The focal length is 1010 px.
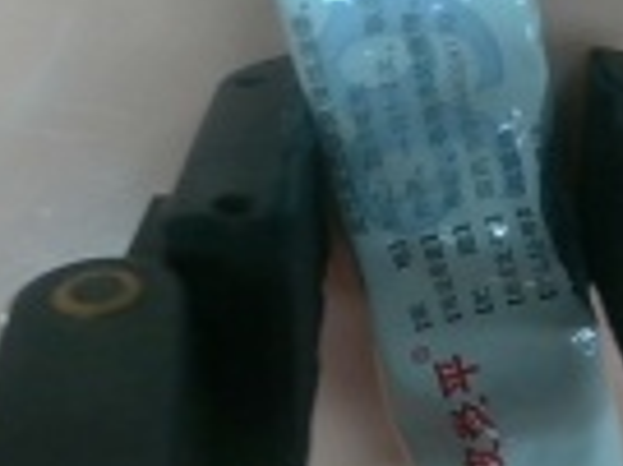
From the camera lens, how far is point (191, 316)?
0.256 feet

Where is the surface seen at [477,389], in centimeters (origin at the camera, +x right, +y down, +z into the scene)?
(1.6, 1.5, 9.5)

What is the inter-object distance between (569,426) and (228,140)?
4.3 centimetres

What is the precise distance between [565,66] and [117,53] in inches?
1.78

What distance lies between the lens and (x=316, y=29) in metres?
0.084

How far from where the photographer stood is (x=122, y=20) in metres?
0.102

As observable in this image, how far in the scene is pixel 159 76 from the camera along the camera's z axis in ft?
0.341

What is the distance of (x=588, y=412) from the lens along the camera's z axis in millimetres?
96

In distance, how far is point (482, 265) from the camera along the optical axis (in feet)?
0.308

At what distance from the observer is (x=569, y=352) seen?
9.5 cm

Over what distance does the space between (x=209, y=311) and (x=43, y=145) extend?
0.127 feet

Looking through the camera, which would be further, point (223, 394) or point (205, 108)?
point (205, 108)

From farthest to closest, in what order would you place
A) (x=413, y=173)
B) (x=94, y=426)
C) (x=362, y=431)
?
1. (x=362, y=431)
2. (x=413, y=173)
3. (x=94, y=426)

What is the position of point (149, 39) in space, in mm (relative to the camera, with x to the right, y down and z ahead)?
(-16, -20, 102)

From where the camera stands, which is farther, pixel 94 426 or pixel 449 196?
pixel 449 196

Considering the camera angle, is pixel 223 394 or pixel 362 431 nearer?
pixel 223 394

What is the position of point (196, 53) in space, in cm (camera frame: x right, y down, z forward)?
(-1.1, -1.8, 10.3)

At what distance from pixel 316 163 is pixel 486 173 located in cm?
1.5

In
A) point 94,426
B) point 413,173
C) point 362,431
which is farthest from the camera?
point 362,431

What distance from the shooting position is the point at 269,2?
10.0cm

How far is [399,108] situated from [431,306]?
20mm

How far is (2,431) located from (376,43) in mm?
43

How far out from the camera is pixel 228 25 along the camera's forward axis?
10.1 centimetres
